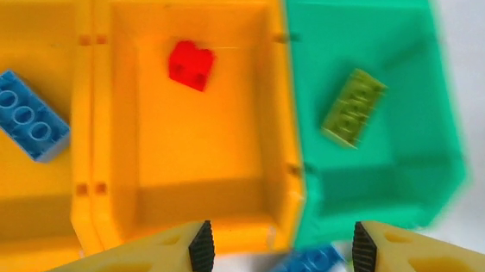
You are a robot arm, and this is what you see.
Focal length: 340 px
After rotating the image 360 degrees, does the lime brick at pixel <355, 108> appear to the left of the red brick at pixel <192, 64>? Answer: no
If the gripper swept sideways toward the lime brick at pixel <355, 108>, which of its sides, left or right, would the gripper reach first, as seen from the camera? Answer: left
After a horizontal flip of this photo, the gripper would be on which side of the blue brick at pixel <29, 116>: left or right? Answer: left
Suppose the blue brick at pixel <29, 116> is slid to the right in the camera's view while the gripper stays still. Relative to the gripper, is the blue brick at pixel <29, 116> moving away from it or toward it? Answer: toward it
